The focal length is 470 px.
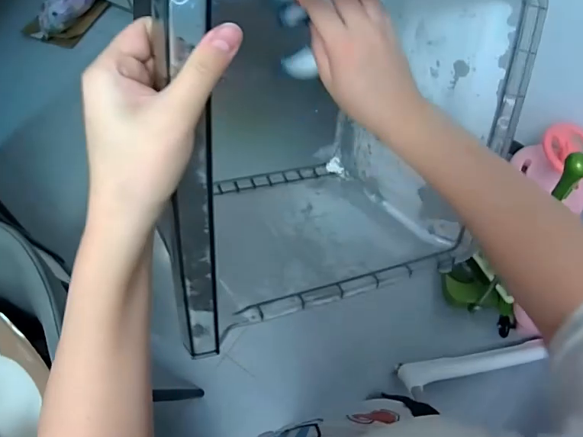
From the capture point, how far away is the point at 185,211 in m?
0.29

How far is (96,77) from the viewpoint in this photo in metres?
0.22

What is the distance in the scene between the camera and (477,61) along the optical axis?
388mm

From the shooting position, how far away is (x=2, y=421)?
0.66m

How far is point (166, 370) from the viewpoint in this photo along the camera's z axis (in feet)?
4.44

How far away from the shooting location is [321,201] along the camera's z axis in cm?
54.3

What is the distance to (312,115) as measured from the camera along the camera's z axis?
1.950ft

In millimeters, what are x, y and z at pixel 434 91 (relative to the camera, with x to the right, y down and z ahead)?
(140, -126, 435)

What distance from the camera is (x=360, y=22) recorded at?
0.36 meters

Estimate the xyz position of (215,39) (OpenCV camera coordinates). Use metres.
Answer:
(-0.039, -0.090, 0.224)

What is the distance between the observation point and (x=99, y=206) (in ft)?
0.79
